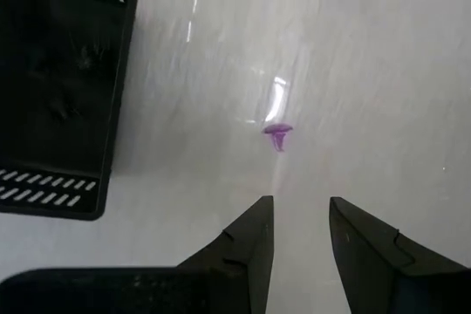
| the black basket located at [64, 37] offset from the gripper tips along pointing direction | 11.5 cm. |
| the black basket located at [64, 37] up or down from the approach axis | Up. |
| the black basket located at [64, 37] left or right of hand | Left. |
